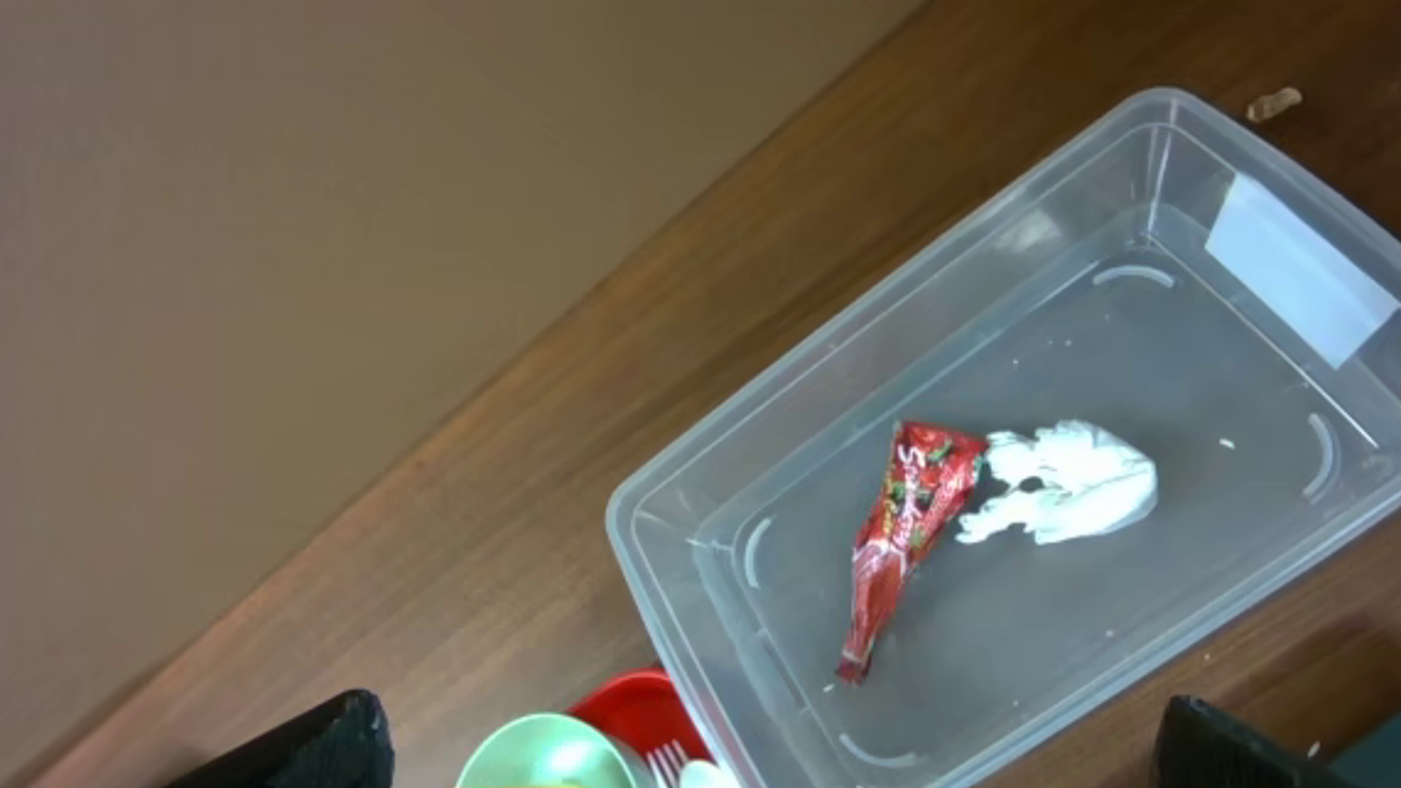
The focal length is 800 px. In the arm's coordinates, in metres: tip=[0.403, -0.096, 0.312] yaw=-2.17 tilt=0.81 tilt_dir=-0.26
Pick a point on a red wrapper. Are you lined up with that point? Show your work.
Red wrapper: pixel (901, 531)
Spot straight below the gripper: (993, 713)
Gap right in the picture ≈ -0.038 m
Gap up in the picture ≈ 0.087 m
Picture right, in the arm's axes = (cos(yaw), sin(yaw)) = (cos(-2.17), sin(-2.17)) = (-0.564, -0.826)
Picture up, in the arm's axes = (-sin(yaw), cos(yaw)) = (0.826, -0.564)
Move = gap right × picture right + gap up × picture up = -0.038 × (-0.564, -0.826) + 0.087 × (0.826, -0.564) = (0.093, -0.018) m
Target = tip + move = (0.403, -0.096) + (0.093, -0.018) = (0.496, -0.114) m
Distance to move = √(0.093² + (-0.018)²) = 0.095 m
Lined up (within 0.02 m)? 0.095 ≥ 0.02, so no
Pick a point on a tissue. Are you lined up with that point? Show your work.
Tissue: pixel (1068, 482)
Spot straight below the gripper: (993, 713)
Gap right in the picture ≈ 0.043 m
Gap up in the picture ≈ 0.103 m
Picture right, in the arm's axes = (cos(yaw), sin(yaw)) = (cos(-2.17), sin(-2.17)) = (-0.564, -0.826)
Picture up, in the arm's axes = (-sin(yaw), cos(yaw)) = (0.826, -0.564)
Move = gap right × picture right + gap up × picture up = 0.043 × (-0.564, -0.826) + 0.103 × (0.826, -0.564) = (0.061, -0.094) m
Target = tip + move = (0.403, -0.096) + (0.061, -0.094) = (0.464, -0.190) m
Distance to move = √(0.061² + (-0.094)²) = 0.112 m
Lined up (within 0.02 m)? 0.112 ≥ 0.02, so no
